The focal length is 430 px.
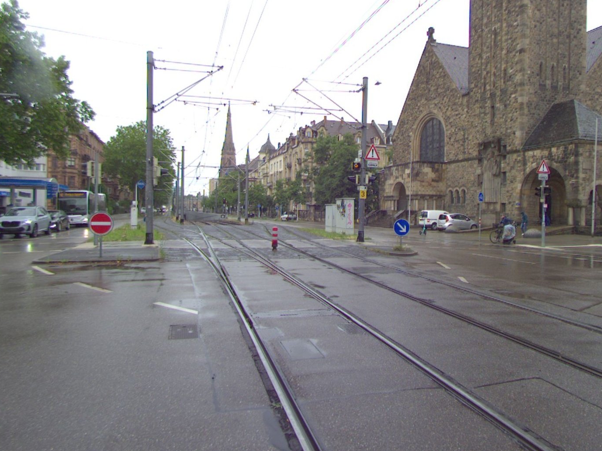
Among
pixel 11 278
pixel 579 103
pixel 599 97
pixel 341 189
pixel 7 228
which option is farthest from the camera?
pixel 341 189

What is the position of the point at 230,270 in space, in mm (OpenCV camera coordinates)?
(-1725, 1040, 10626)

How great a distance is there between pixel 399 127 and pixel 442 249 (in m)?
40.5

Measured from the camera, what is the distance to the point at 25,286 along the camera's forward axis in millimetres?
8562

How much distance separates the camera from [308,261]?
1247 cm

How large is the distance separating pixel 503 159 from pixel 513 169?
158cm

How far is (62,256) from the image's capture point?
12.4m

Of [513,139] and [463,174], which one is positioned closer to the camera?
[513,139]

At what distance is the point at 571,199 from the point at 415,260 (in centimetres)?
2526

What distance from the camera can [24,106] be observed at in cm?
4396

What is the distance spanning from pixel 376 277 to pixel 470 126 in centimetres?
3770

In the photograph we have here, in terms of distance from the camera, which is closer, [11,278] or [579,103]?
[11,278]

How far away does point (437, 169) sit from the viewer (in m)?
46.1

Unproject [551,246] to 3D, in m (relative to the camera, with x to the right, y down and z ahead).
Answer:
(13.07, 1.06, 22.83)

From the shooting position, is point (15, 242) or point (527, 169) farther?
point (527, 169)

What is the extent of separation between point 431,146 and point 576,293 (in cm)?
4480

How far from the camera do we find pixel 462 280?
370 inches

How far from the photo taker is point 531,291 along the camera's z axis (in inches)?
324

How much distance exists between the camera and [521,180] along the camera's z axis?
121 ft

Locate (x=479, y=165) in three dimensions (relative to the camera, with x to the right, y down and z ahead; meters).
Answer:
(17.09, -5.55, 41.69)

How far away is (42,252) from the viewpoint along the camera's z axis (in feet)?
48.6

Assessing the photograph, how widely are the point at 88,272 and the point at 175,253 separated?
4.06 m

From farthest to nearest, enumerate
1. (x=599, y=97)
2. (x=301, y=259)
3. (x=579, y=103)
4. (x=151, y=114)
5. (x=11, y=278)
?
(x=599, y=97)
(x=579, y=103)
(x=151, y=114)
(x=301, y=259)
(x=11, y=278)
